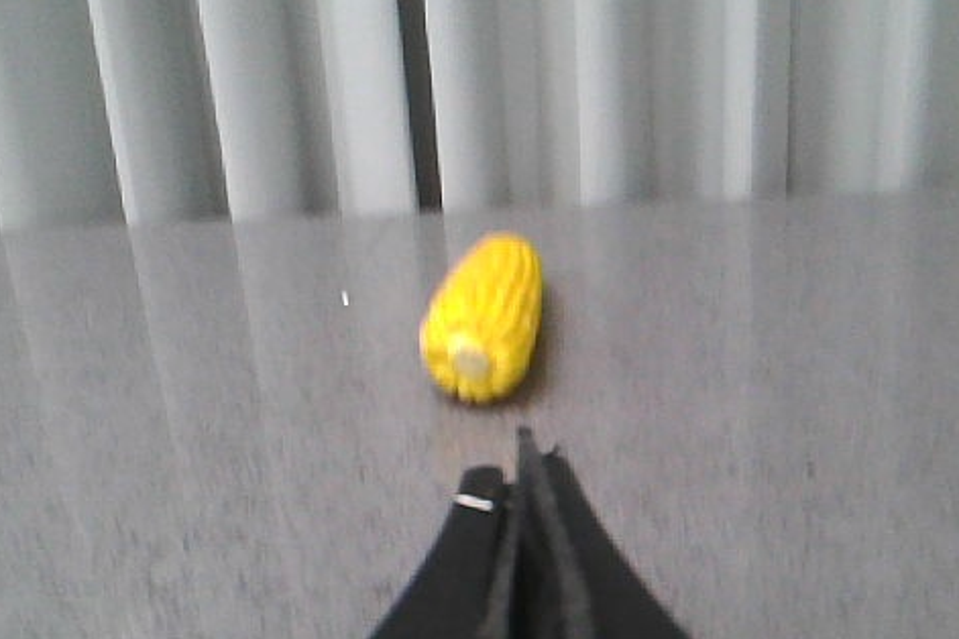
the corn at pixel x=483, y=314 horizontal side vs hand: Left.
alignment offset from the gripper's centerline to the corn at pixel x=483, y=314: Left: 1.4 cm, down: 10.8 cm.
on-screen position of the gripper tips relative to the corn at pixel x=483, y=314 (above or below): Below.
